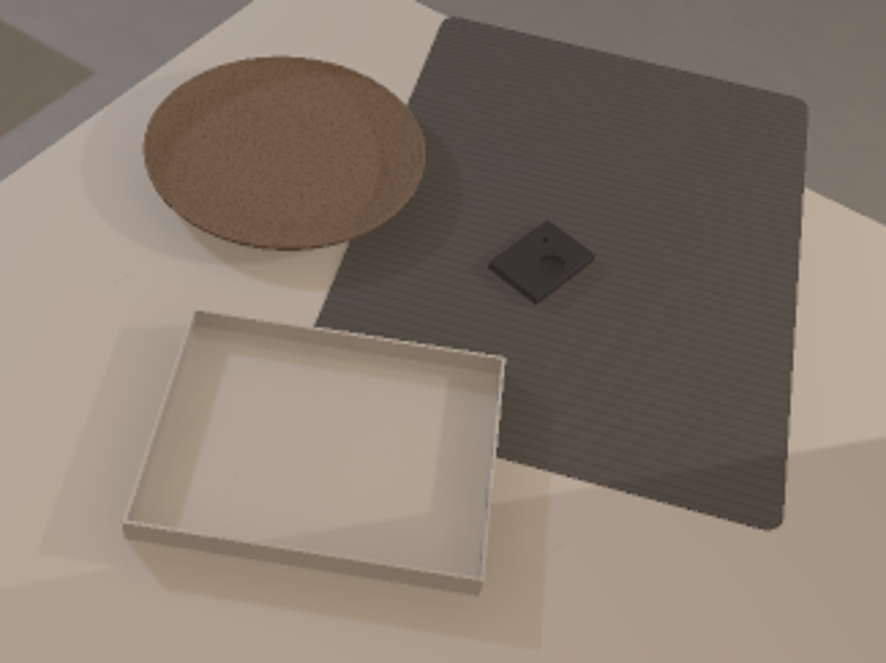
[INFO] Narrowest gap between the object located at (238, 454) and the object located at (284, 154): 7.3 centimeters
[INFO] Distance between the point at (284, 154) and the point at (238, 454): 30.8 centimeters
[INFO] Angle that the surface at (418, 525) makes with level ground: 0°
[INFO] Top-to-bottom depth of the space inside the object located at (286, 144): 1.6 centimeters
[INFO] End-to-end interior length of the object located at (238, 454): 23.2 centimeters
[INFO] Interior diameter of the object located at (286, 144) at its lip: 23.4 centimeters
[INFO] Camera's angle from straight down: 40°
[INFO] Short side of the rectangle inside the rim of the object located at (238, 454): 18.0 centimeters
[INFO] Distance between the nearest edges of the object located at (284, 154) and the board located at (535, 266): 8.5 centimeters
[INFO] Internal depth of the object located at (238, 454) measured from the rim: 1.8 centimeters
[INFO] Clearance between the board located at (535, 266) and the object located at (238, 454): 7.7 centimeters
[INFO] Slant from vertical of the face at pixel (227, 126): 90°
